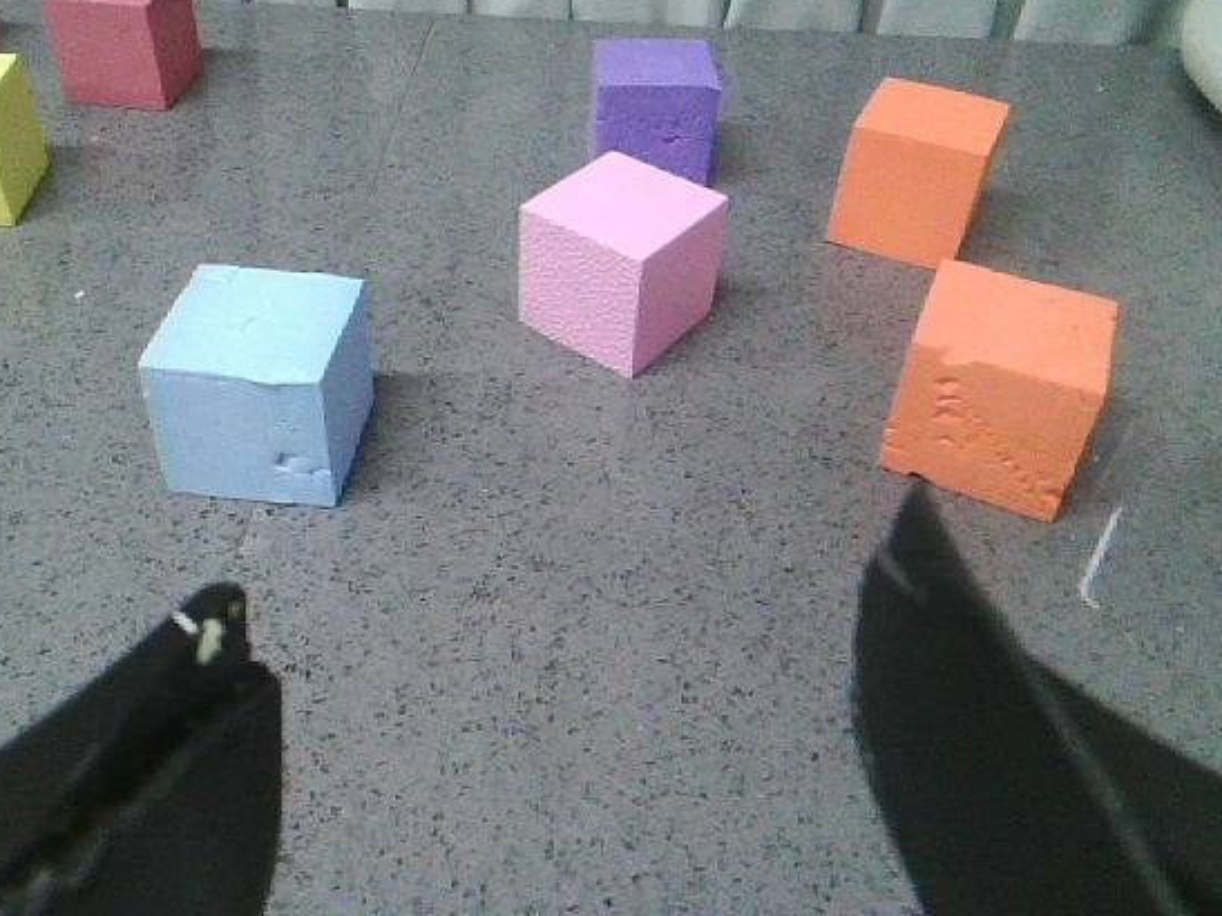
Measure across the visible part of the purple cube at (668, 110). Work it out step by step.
True size ≈ 6.1 cm
Edge pixels: (592, 107), (717, 113)
Size in pixels = √((717 - 592)² + (113 - 107)²) = 125 px
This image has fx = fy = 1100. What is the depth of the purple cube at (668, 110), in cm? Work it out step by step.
Depth = focal length · true size / size in pixels = 1100 · 6.1 / 125 = 53.7 cm
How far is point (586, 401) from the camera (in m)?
0.439
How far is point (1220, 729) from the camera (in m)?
0.330
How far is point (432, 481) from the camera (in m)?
0.402
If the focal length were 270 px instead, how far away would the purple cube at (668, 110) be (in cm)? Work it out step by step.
Depth = focal length · true size / size in pixels = 270 · 6.1 / 125 = 13.2 cm
